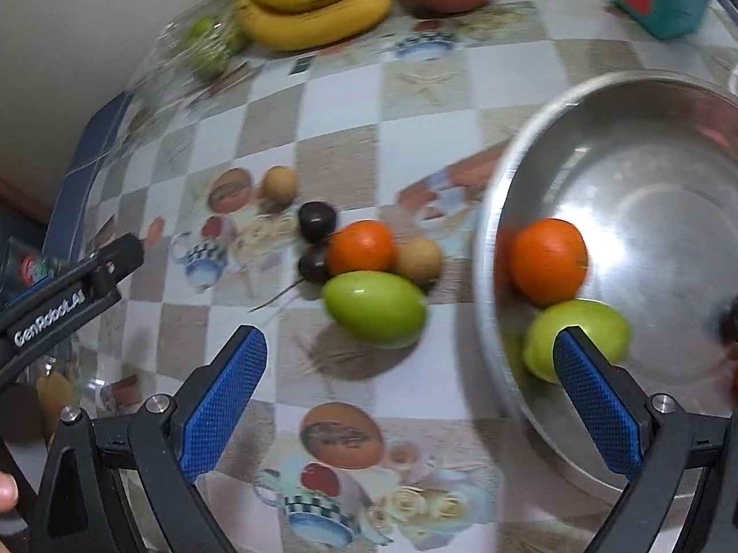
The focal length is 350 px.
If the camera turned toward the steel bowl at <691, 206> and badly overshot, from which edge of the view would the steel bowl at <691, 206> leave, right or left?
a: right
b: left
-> b
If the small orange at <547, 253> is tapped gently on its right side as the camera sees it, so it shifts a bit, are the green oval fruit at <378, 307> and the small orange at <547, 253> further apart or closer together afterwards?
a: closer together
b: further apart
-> a
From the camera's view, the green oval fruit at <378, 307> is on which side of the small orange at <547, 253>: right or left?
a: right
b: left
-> b
